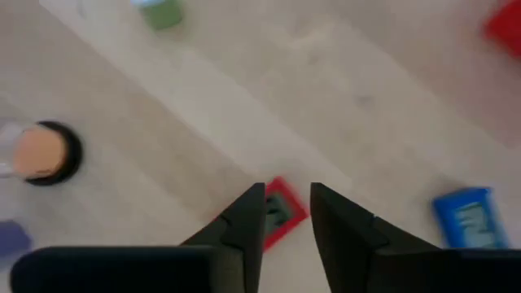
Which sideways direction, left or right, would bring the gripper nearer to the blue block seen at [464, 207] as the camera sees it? right
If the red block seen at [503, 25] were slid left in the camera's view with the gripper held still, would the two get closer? yes
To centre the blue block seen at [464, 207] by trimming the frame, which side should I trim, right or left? left
